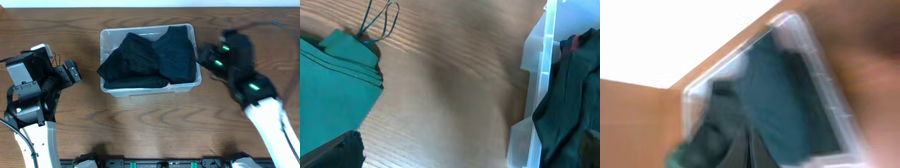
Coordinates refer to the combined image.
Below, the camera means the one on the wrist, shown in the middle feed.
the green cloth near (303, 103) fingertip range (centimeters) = 32.4
